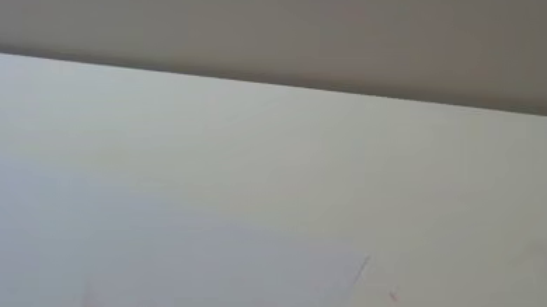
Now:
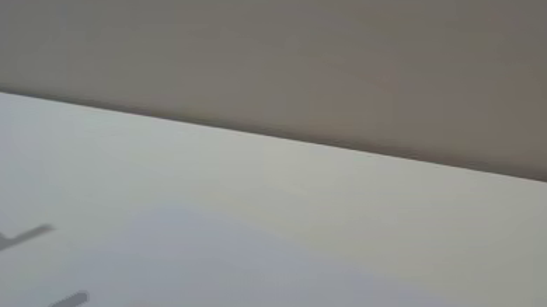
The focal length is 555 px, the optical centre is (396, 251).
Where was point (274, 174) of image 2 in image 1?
[67, 101]
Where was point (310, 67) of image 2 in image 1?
out of view
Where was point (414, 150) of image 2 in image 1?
[228, 68]
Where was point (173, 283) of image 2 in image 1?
out of view
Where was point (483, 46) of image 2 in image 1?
out of view
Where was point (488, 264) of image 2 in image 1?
[298, 179]
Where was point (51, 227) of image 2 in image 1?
out of view
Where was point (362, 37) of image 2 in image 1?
out of view
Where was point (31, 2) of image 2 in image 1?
out of view
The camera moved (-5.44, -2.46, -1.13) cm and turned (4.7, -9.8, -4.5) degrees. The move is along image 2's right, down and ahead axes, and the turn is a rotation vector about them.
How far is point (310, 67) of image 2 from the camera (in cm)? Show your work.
In image 1: out of view, so can't triangulate
Depth by eye ≈ 40.3 cm
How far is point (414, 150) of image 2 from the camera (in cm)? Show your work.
In image 1: (228, 68)
Lens distortion: small
Without the rotation = (228, 68) rotated by (-4.7, 9.8, 4.5) degrees = (342, 114)
Disparity in x = 342 − 414 = -72 px
Pixels from centre = 342 − 396 = -54 px
Depth = (focal length × move right − pixels from centre × move ahead) ÷ disparity = (555 × (-5.44) − (-54) × (-1.13)) ÷ (-72) = (-3019.2 − 61.02) ÷ (-72) = -3080.22 ÷ (-72) = 42.8 cm
